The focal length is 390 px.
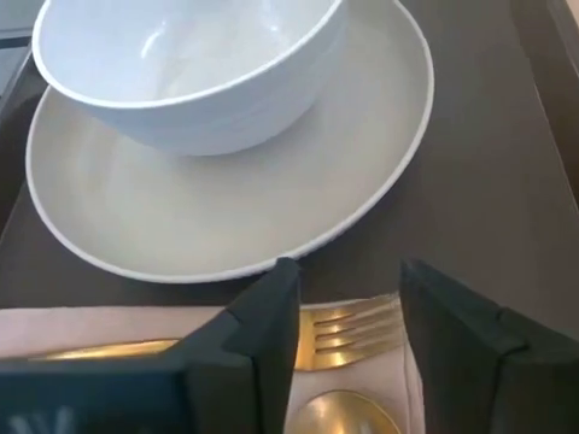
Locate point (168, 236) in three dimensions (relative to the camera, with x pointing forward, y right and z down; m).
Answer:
(0.200, -0.060, 0.010)

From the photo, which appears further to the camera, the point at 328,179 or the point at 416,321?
the point at 328,179

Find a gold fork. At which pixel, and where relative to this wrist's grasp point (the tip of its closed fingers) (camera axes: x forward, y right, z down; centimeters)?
[348,332], offset (5.1, 0.6, 2.9)

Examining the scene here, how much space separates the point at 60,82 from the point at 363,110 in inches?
5.77

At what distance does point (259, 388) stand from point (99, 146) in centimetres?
21.6

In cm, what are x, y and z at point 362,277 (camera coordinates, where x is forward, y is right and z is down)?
(18.0, 3.4, 2.8)

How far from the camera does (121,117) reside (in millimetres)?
159

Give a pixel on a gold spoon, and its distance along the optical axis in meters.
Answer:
(335, 415), 0.145 meters

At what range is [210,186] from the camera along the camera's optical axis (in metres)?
0.217

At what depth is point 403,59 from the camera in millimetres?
222

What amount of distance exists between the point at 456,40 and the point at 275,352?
0.244m

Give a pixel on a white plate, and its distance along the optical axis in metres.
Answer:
(234,194), 0.211 metres

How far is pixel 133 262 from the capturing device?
18.6 cm

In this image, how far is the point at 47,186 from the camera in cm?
21.3

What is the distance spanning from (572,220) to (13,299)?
0.929 feet

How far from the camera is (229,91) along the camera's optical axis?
0.148 meters

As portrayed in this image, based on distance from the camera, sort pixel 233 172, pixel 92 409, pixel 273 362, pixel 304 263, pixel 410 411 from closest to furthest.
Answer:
pixel 92 409
pixel 273 362
pixel 410 411
pixel 304 263
pixel 233 172

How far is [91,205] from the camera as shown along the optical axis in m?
0.214

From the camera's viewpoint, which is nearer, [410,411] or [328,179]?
[410,411]

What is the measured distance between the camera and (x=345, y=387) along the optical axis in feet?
0.492

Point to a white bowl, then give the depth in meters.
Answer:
(191, 60), 0.235 meters
